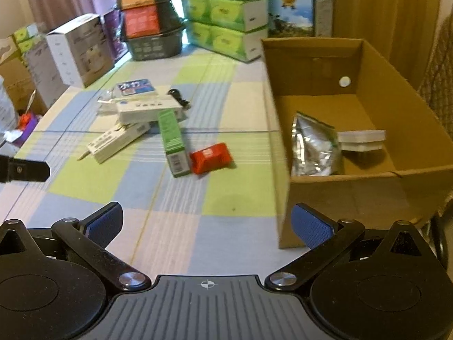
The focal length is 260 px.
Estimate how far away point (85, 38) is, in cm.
62.6
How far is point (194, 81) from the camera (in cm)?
61.6
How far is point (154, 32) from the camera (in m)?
0.676
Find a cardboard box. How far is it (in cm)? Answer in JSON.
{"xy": [300, 9], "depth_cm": 54.9}
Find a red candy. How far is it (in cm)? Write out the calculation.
Location: (216, 157)
Edges: (192, 164), (229, 152)
Size in pixels = sqrt((229 - 192)^2 + (164 - 152)^2) = 39 px
Physical size: about 6.0 cm
Distance from the camera = focal length * physical size / size in pixels = 260 * 6.0 / 39 = 40.0 cm
